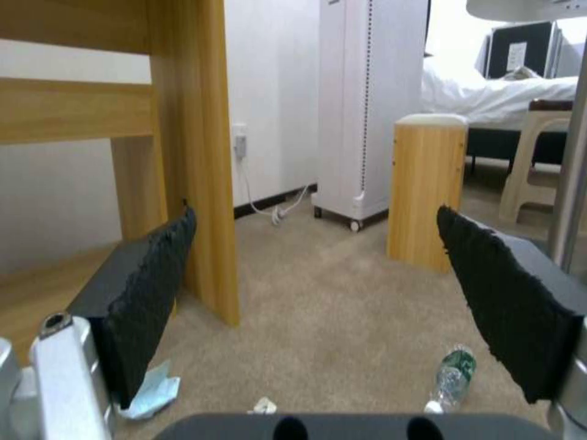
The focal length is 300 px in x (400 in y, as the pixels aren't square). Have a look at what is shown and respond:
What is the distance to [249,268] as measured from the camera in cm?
110.3

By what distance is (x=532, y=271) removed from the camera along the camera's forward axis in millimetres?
84

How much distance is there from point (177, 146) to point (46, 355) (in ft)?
2.84

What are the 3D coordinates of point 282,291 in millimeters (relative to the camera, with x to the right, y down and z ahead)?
(-43, 175, 970)

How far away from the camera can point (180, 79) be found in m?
0.79

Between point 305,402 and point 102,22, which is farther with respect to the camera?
point 102,22

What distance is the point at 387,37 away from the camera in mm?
1276

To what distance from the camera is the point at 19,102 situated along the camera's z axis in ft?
1.83

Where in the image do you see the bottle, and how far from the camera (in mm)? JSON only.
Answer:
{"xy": [450, 379], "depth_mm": 600}

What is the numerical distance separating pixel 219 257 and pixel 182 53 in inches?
16.10

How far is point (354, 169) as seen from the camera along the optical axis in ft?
4.38

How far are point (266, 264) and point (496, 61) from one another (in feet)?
15.77

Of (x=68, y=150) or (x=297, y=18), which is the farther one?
(x=297, y=18)

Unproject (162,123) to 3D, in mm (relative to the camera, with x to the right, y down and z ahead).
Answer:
(-407, -223, 900)

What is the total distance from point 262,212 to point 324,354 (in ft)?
3.29

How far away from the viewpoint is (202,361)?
708 millimetres

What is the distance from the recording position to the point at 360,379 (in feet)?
2.16

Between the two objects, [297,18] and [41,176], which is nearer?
[41,176]
